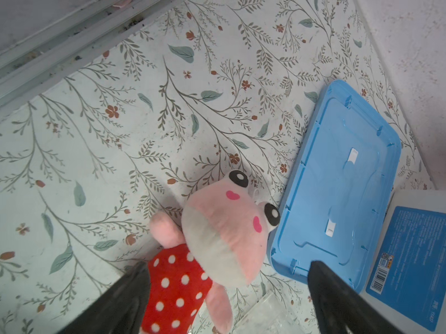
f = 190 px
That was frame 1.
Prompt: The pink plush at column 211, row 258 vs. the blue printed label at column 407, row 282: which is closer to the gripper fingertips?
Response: the pink plush

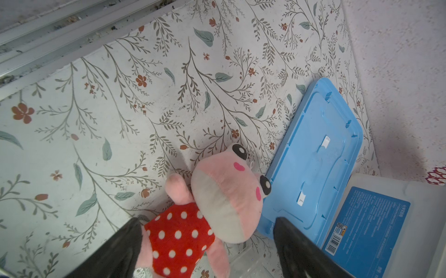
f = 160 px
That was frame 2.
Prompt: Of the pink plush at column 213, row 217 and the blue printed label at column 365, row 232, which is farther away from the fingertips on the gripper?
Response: the blue printed label

